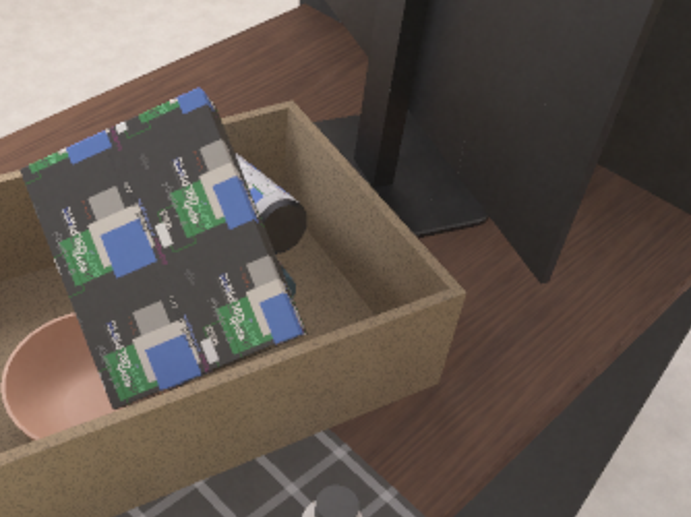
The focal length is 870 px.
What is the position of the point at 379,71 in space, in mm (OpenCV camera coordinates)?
(33, -190, 916)

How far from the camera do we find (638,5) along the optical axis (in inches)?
23.58

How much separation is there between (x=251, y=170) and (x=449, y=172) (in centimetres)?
29.0

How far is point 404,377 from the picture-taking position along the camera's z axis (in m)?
0.764

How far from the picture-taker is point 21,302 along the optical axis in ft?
2.671

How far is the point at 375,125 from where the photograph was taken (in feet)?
3.115

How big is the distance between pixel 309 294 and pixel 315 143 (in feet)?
0.484

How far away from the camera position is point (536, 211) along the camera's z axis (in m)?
0.747

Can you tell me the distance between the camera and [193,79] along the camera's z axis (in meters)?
1.126

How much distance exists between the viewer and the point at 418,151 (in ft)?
3.430

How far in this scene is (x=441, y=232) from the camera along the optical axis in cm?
95.5

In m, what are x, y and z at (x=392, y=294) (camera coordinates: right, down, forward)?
(0.042, 0.035, 0.813)

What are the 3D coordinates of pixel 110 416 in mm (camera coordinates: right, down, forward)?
(-165, 111, 593)

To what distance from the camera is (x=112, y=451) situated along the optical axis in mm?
610
